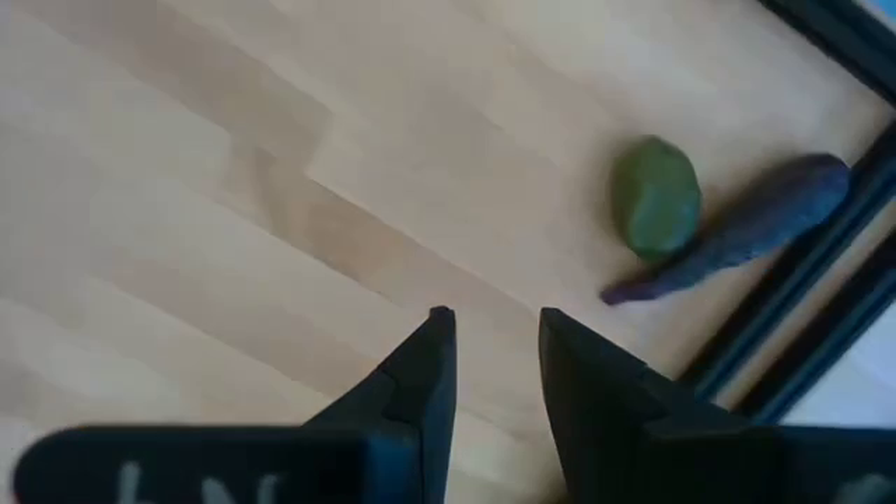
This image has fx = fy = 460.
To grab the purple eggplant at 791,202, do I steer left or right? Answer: right
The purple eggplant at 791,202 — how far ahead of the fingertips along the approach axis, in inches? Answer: 6.9
